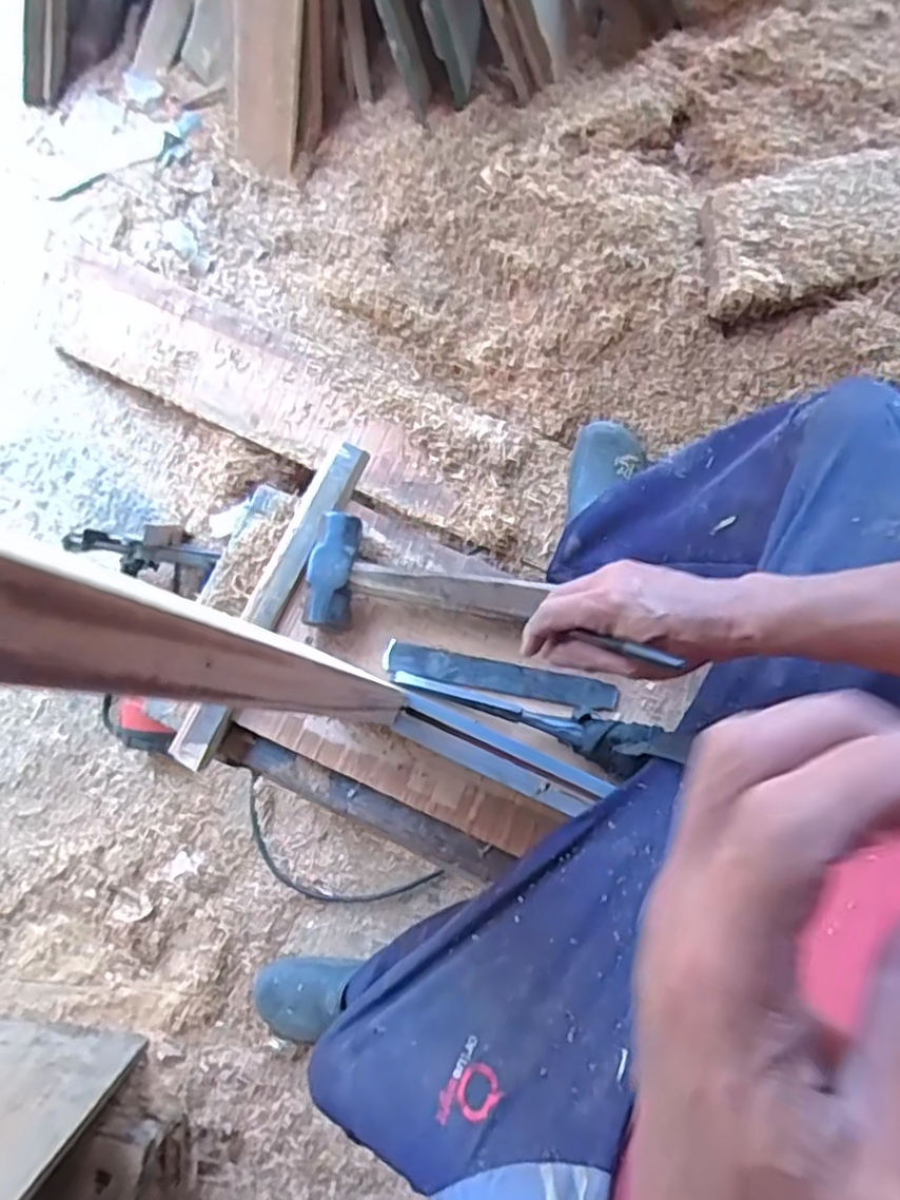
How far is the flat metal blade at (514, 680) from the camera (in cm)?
64.8
